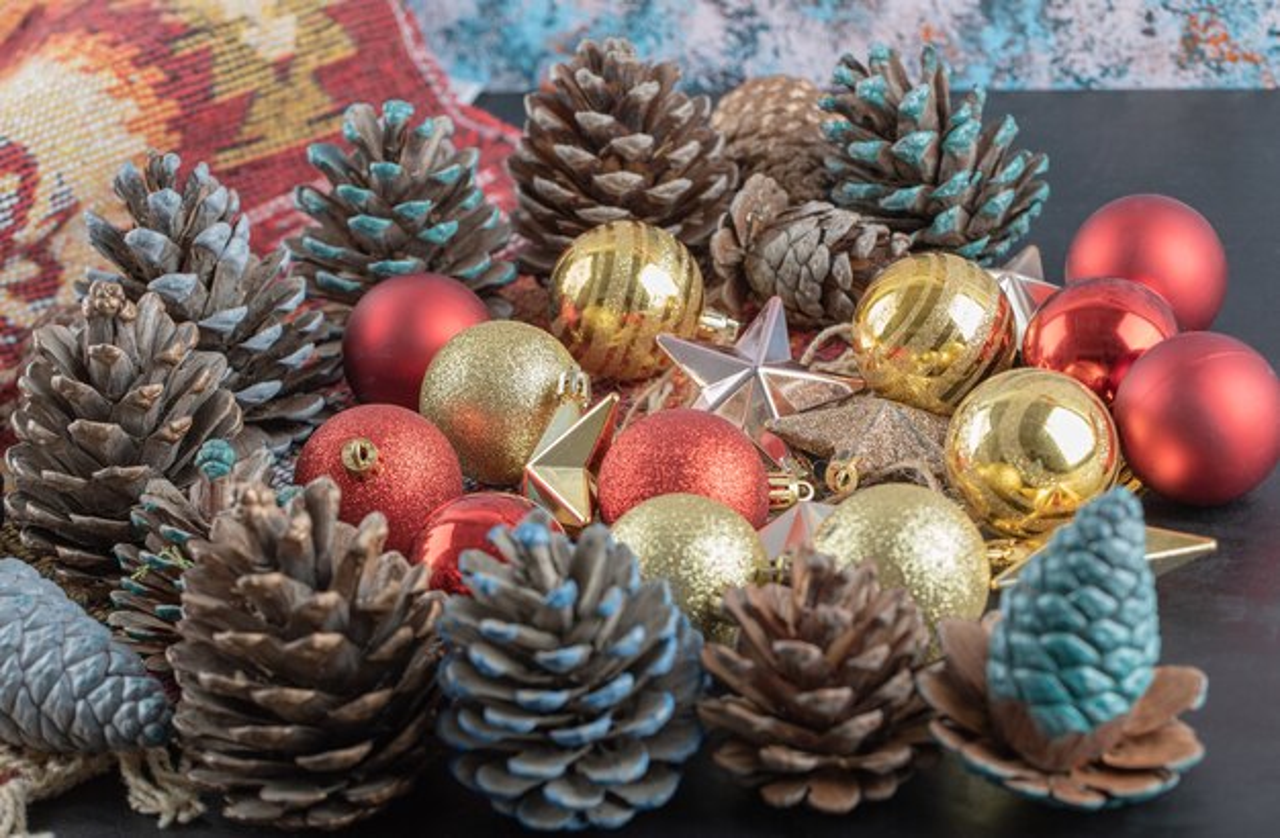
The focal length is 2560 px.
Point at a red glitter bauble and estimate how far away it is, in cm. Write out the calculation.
Position in the image: (383, 467)
Edge pixels: (311, 436), (454, 497)
Apparent size = sqrt((454 - 311)^2 + (497 - 436)^2) = 155 px
Actual size: about 5.5 cm
Depth = focal length * actual size / apparent size = 2560 * 5.5 / 155 = 90.8 cm
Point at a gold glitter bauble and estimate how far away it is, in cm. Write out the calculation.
Position in the image: (912, 546)
Edge pixels: (839, 505), (988, 589)
Apparent size = sqrt((988 - 839)^2 + (589 - 505)^2) = 171 px
Actual size: about 5.5 cm
Depth = focal length * actual size / apparent size = 2560 * 5.5 / 171 = 82.3 cm
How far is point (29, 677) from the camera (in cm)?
80.9
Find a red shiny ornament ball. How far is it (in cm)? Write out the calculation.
Position in the image: (1156, 254)
Edge pixels: (1084, 223), (1225, 285)
Apparent size = sqrt((1225 - 1084)^2 + (285 - 223)^2) = 154 px
Actual size: about 6.1 cm
Depth = focal length * actual size / apparent size = 2560 * 6.1 / 154 = 101.4 cm
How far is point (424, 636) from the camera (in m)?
0.78
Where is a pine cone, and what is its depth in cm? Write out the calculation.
Position in the image: (305, 663)
Edge pixels: (293, 499), (317, 826)
Apparent size = sqrt((317 - 293)^2 + (826 - 499)^2) = 328 px
Actual size: about 9.9 cm
Depth = focal length * actual size / apparent size = 2560 * 9.9 / 328 = 77.3 cm
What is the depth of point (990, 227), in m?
1.05
